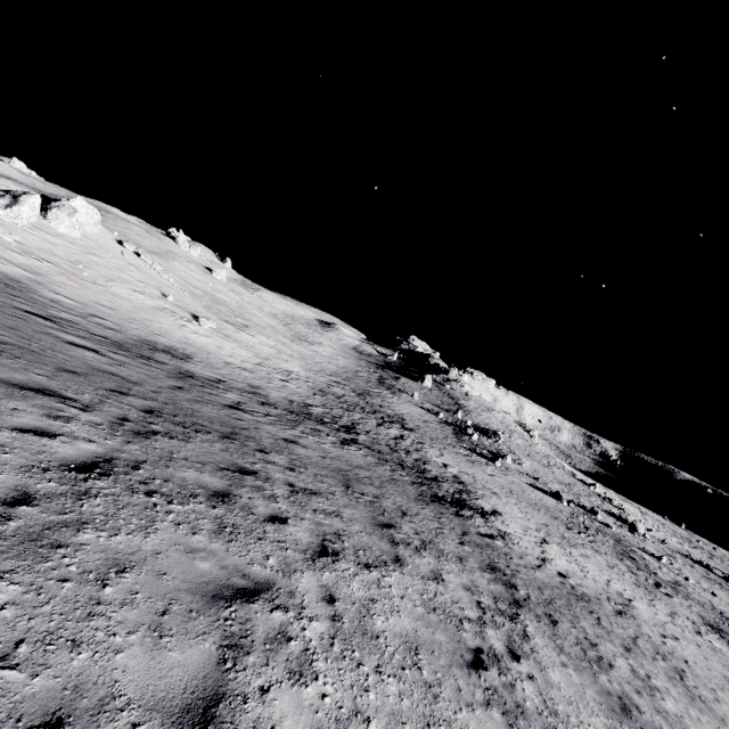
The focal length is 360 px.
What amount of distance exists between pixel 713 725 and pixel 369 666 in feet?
34.1

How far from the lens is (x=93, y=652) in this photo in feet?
9.71

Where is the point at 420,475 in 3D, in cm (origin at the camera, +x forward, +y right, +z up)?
(2139, 331, -652)

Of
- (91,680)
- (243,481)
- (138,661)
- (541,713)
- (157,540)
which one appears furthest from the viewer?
(243,481)

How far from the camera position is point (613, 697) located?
7.41 meters

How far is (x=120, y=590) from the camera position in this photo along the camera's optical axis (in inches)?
144

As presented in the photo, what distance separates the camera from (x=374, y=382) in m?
67.8

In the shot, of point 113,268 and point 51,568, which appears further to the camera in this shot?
point 113,268

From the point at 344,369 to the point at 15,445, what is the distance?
206 ft

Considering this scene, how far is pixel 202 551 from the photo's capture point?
16.2ft

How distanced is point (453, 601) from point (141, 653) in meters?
6.41

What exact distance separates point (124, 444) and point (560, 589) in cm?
1458

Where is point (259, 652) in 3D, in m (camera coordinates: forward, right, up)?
(3.83, -1.11, -3.03)

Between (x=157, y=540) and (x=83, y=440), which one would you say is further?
(x=83, y=440)

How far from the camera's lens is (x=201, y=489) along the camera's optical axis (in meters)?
6.62

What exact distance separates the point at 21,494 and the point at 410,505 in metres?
11.7

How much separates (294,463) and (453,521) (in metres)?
7.33

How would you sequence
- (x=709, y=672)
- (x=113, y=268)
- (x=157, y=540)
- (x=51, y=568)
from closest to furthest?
(x=51, y=568) < (x=157, y=540) < (x=709, y=672) < (x=113, y=268)

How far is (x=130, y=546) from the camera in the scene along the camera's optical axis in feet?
14.2

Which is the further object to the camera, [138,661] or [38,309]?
[38,309]

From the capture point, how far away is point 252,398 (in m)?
20.0

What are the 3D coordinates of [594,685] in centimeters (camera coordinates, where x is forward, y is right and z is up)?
(751, 473, -660)

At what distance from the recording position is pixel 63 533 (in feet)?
13.1
